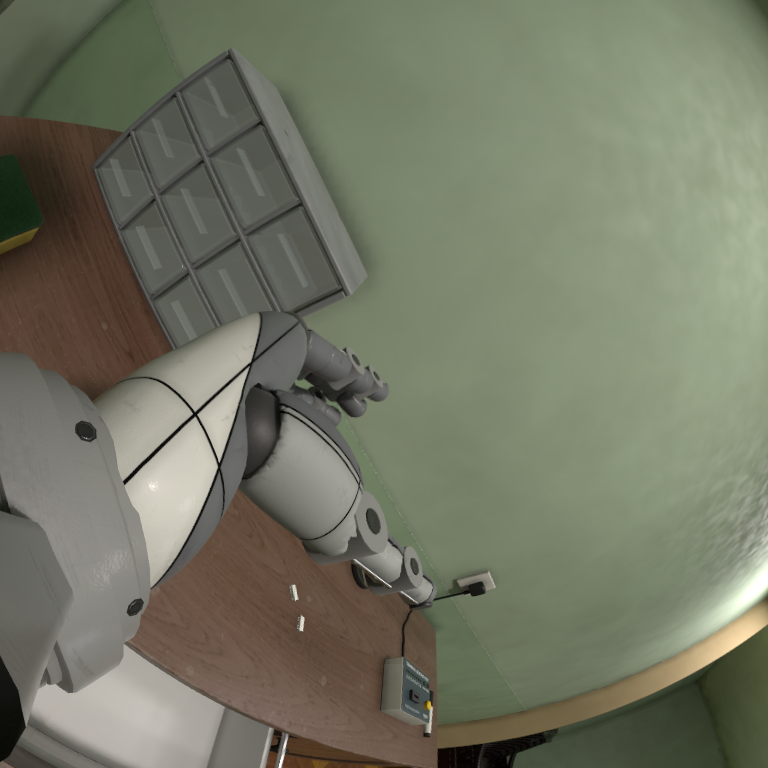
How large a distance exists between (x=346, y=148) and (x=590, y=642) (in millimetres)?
1722

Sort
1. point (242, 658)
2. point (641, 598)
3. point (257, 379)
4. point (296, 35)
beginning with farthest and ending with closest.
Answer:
point (641, 598) → point (296, 35) → point (242, 658) → point (257, 379)

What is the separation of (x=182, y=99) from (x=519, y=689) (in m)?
2.270

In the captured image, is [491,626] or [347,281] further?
[491,626]

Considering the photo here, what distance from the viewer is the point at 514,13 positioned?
305 millimetres

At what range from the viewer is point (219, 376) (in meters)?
0.075

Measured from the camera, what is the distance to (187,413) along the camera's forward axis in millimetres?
62

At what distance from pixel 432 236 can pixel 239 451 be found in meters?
0.475

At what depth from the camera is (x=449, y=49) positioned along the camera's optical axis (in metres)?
0.350

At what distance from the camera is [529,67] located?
34.9cm

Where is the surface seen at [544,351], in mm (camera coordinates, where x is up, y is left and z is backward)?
(53, -260, -536)

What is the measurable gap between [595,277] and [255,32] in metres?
0.678

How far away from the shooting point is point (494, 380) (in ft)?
1.847

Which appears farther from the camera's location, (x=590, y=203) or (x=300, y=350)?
(x=590, y=203)

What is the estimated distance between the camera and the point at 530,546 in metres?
0.727

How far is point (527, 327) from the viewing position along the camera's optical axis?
522mm

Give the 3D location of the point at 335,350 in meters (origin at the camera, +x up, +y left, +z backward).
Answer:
(0.015, 0.022, -0.162)

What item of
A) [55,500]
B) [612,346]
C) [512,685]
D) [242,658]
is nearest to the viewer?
[55,500]

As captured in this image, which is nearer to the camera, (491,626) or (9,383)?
(9,383)

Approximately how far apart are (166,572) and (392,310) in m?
0.498

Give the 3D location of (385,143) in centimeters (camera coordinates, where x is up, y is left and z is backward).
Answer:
(34.0, -0.2, -42.4)

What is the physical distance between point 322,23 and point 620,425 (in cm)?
87.2

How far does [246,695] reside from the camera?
26.5cm
